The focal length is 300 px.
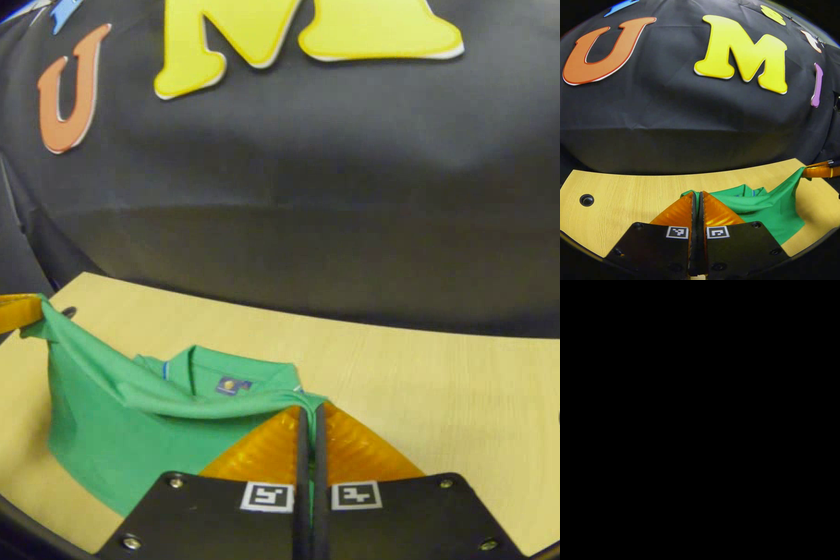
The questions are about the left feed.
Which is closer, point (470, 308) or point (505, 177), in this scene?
point (505, 177)

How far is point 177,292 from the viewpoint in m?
0.513

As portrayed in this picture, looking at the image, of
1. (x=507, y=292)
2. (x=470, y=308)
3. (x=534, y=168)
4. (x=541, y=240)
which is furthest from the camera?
(x=470, y=308)

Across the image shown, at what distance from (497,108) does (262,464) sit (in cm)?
31.7

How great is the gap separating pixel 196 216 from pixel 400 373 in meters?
0.336

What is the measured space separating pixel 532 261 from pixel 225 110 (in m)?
0.386

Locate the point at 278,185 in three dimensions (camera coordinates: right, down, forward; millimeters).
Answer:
(-3, -115, 302)

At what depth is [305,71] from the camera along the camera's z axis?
8.51 inches

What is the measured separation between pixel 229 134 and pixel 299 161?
0.295ft

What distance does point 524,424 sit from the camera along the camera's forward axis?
18.6 cm

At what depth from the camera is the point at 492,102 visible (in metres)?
0.158

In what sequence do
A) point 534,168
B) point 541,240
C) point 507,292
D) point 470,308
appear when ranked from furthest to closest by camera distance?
point 470,308
point 507,292
point 541,240
point 534,168

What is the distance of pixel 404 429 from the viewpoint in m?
0.232

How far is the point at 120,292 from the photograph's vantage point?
54.2 cm

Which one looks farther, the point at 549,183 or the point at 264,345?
the point at 264,345

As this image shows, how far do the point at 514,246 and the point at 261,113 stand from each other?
30.5 centimetres

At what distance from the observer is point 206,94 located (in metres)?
0.267

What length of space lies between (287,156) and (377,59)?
0.146 m

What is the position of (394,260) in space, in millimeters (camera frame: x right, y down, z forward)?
(124, -25, 306)

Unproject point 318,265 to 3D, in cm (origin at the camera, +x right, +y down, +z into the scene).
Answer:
(4.6, -2.0, 35.3)

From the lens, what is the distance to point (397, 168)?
0.784 feet

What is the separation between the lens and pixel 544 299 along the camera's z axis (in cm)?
25.1
